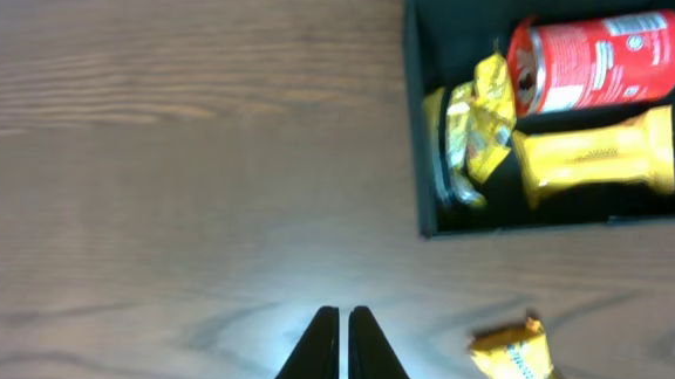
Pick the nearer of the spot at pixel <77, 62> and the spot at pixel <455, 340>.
spot at pixel <455, 340>
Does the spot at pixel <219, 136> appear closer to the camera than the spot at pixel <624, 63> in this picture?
no
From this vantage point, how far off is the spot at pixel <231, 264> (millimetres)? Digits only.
361
